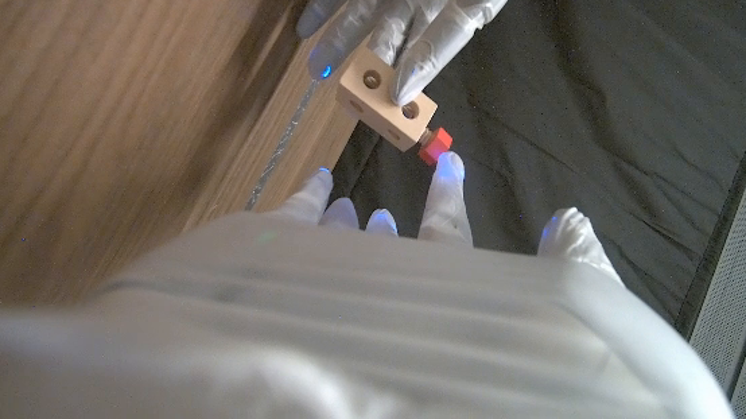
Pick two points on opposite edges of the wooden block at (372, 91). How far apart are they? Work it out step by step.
Actual span ≈ 6.1 cm
Opposite edges: (346, 70), (423, 132)
Apparent span = √((423 - 346)² + (132 - 70)²) = 99 px
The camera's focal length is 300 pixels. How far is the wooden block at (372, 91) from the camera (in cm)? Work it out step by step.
Distance = focal length × actual span / apparent span = 300 × 6.1 / 99 = 18.5 cm
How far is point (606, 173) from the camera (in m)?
0.657
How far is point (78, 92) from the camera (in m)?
0.130
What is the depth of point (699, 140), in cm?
67.9
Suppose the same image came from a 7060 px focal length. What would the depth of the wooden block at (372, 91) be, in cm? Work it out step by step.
Distance = focal length × actual span / apparent span = 7060 × 6.1 / 99 = 435.0 cm
